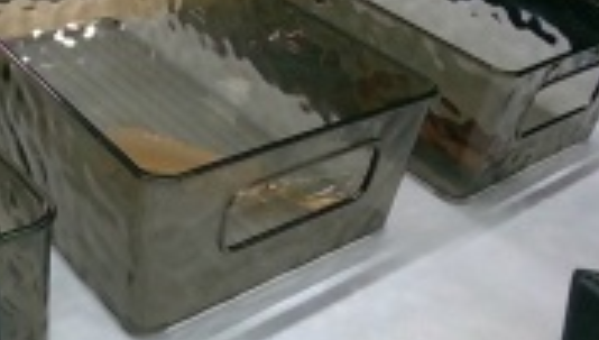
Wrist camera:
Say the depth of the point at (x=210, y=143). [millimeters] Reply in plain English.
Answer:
The depth of the point at (x=210, y=143) is 399 mm.
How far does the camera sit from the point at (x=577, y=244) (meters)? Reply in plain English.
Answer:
The point at (x=577, y=244) sits 0.391 m from the camera.
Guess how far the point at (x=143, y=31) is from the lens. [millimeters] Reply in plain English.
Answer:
The point at (x=143, y=31) lies at roughly 483 mm from the camera.
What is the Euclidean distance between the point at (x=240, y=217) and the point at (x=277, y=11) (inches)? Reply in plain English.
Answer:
The estimated distance from the point at (x=277, y=11) to the point at (x=240, y=217) is 4.4 in.
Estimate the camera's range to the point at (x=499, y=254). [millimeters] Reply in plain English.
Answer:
From where the picture was taken, the point at (x=499, y=254) is about 370 mm away.
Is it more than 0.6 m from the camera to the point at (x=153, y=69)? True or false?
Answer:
false
